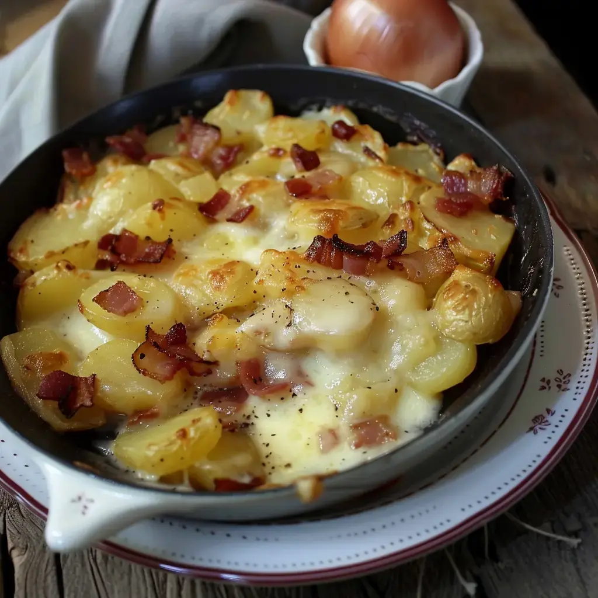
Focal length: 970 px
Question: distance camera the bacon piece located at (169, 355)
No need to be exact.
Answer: 45 cm.

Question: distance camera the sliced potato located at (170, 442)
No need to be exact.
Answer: 41 cm.

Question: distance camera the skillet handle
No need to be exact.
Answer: 38 cm.

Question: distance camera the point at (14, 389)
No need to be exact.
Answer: 45 cm.

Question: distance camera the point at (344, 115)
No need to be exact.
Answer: 57 cm.

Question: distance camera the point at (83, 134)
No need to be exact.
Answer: 56 cm.

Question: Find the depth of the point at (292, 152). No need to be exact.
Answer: 54 cm.

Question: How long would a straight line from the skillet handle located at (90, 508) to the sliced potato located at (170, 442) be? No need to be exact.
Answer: 5 cm.

